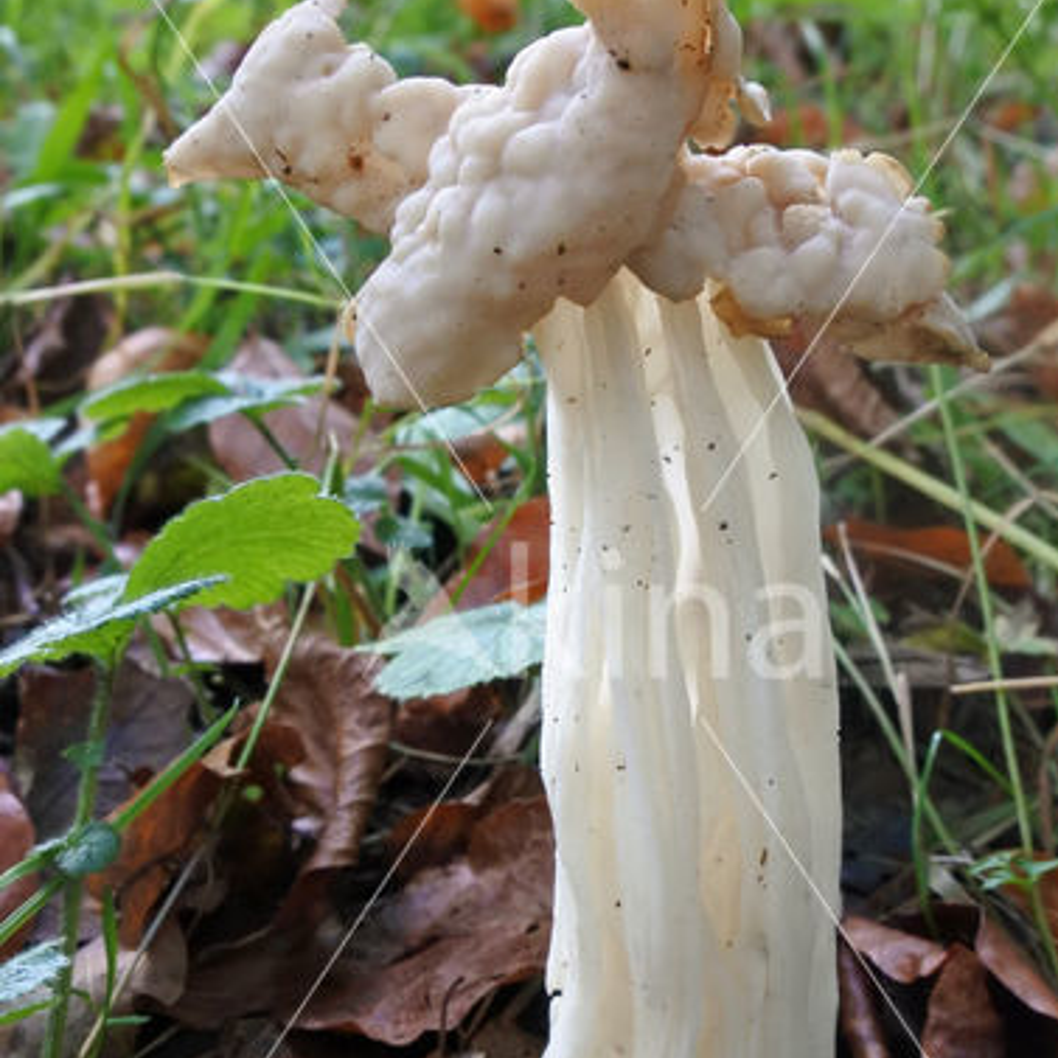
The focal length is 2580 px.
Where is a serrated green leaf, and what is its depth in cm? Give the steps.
Location: (251, 543)
Opposite edges: (130, 573), (355, 517)
Size in the image = √((355 − 130)² + (573 − 517)²) = 232 px
Physical size ≈ 2.1 cm
Distance = focal length × physical size ÷ size in the image = 2580 × 2.1 ÷ 232 = 23.4 cm
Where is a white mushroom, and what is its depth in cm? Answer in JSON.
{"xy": [660, 587], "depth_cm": 23.2}
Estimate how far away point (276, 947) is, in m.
0.268
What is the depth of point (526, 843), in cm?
27.2
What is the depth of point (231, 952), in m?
0.268
